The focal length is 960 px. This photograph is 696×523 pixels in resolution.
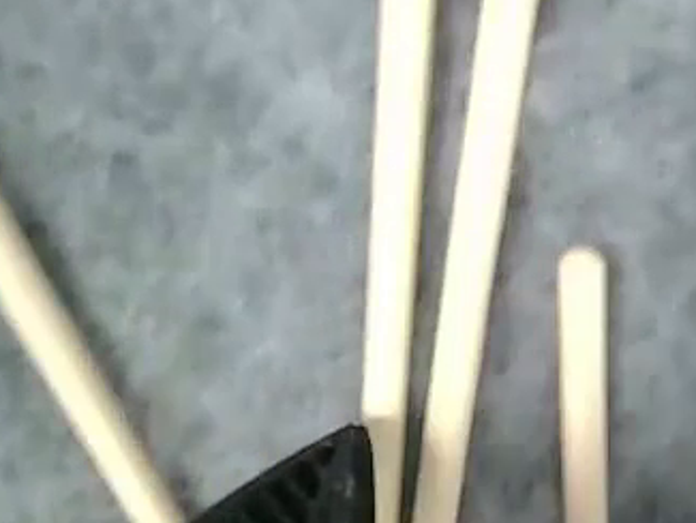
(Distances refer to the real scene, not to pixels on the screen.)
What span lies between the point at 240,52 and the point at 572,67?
1.47 inches

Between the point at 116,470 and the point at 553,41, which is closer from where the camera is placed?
the point at 553,41

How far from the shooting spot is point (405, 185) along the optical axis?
0.368ft

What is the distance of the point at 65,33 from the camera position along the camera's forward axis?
113 mm

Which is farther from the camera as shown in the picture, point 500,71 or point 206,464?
point 206,464

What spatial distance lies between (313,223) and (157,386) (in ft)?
0.103

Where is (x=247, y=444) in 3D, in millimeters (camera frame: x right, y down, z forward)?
(-13, 25, 131)

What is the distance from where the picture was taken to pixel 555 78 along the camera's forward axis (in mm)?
109

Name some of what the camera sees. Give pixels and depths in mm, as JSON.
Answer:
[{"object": "short chopstick", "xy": [581, 502], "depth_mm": 126}]

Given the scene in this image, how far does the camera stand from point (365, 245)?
0.118 m

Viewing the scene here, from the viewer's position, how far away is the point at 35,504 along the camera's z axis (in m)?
0.138

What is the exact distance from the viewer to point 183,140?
0.116 metres

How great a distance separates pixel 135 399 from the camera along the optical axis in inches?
5.13

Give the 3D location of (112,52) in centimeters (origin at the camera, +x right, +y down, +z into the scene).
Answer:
(-2.6, -2.3, 11.3)

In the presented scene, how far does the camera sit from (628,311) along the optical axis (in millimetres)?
118

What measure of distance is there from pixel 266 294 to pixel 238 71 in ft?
0.090
